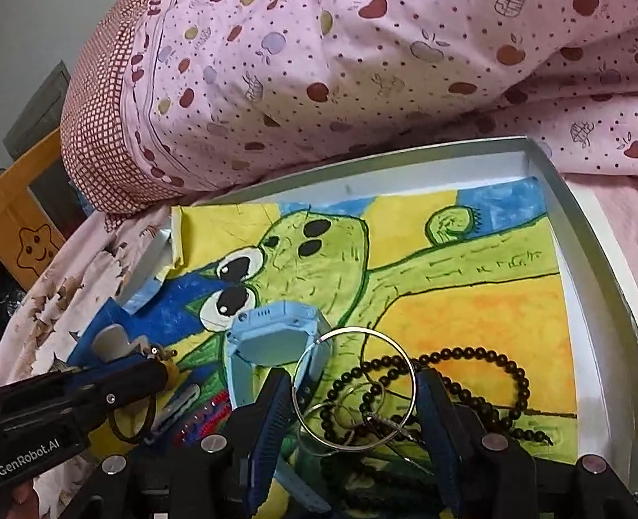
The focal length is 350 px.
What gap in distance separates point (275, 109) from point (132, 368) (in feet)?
0.706

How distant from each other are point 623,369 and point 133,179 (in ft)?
1.654

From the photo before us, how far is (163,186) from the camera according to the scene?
15.85 inches

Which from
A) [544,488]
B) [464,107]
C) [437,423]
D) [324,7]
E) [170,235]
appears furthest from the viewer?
[170,235]

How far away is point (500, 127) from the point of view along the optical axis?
0.839 feet

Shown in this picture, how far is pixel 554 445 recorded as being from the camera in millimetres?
107

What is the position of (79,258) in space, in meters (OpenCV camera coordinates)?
(-0.387, -0.010, 0.461)

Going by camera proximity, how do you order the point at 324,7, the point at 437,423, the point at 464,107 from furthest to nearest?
the point at 464,107, the point at 324,7, the point at 437,423

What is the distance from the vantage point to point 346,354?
0.623 ft

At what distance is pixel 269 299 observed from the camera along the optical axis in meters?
0.248

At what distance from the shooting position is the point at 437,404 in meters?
0.091

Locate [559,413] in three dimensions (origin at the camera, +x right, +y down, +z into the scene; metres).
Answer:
(0.107, 0.067, 0.116)

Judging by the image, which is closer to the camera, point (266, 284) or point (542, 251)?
point (542, 251)

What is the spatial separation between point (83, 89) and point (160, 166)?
23.3 cm

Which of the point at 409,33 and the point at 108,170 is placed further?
the point at 108,170

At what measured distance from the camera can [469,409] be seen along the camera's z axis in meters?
0.085

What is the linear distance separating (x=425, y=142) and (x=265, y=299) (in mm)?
193

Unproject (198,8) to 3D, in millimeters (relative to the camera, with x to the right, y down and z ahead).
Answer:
(-134, -269, 283)

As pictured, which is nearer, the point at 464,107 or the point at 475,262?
the point at 475,262

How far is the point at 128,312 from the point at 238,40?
0.249 metres

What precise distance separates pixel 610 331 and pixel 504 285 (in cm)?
7.1

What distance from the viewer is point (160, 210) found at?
46.3 centimetres

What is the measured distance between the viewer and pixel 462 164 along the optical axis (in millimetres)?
246
